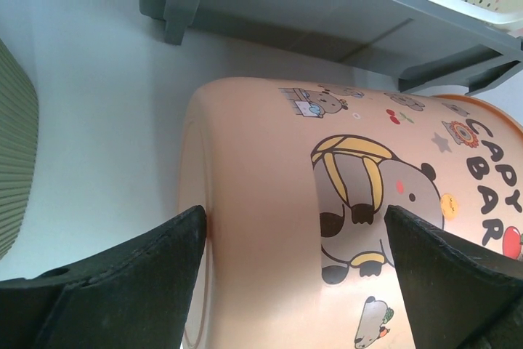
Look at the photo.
### Is the gripper's aim off the bucket seen at column 308, row 153 by no more than 0.01 metres? True or false?
false

### After a 0.07 metres push forward along its pointing axis, is the end effector still shy of the green ribbed basket seen at column 12, row 91? True or false?
true

### What's the lateral misalignment of the green ribbed basket seen at column 12, row 91 relative to the jaws? (Unit: m)
left 0.20 metres

### Quick one: depth of the bucket seen at column 308, row 153? (Unit: m)
~0.14 metres

